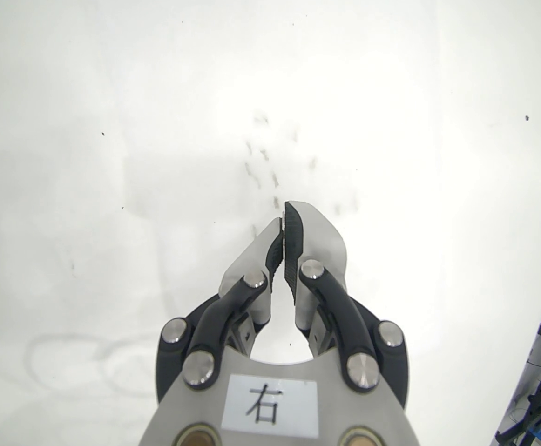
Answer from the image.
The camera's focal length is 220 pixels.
Is the spot at [237, 315] in front of the spot at [163, 104], as seen from the camera?
Yes

Measure the straight-line distance from the spot at [195, 42] to the spot at [88, 341]. Reply in plain English.
Somewhere around 19.4 centimeters.

Need depth of the spot at [66, 393] from the camera. Reply in plain English.
That's 14.8 centimeters.

I need to know which is nearer the camera, the spot at [419, 334] or the spot at [88, 341]. Reply in plain English.
the spot at [88, 341]

Which is further into the scene, the spot at [333, 281] or the spot at [195, 42]? Reply in plain English.
That's the spot at [195, 42].

Please give distance of the spot at [333, 281] from the spot at [66, 393]. Reply in plain English.
Estimated: 21.0 centimeters.

